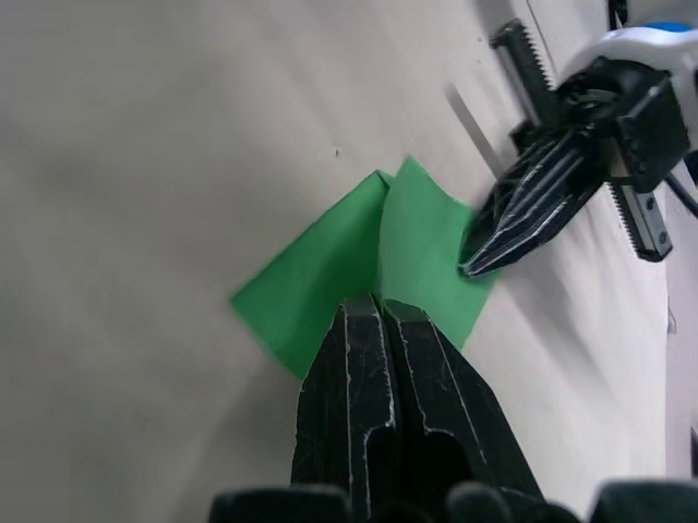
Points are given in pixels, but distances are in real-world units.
The distance of point (65, 86) from point (412, 333) is about 0.080 m.
Looking through the camera, point (517, 134) is about 0.200 m away.
Taking depth into account, point (517, 134) and point (400, 382) are 0.170 m apart.
Ranking point (65, 86) and point (454, 219) by depth, the farther comes out as point (454, 219).
